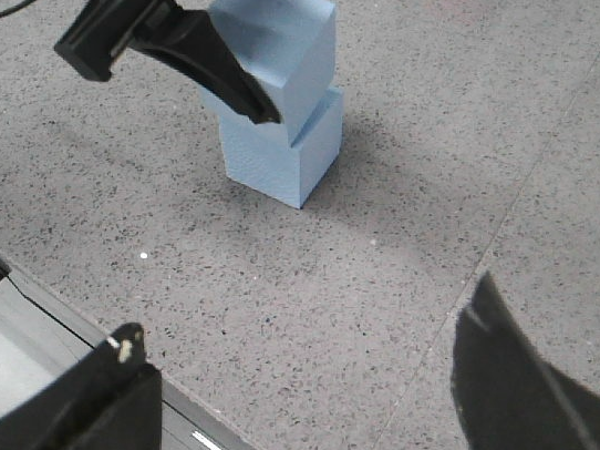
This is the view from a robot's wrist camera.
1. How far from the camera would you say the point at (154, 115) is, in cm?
42.0 cm.
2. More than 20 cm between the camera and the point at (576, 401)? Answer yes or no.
No.
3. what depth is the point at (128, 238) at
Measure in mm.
355 mm.
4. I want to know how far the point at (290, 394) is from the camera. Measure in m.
0.299 m.
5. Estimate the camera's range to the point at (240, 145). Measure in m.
0.348 m.
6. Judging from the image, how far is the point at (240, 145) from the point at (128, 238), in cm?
9.5 cm.
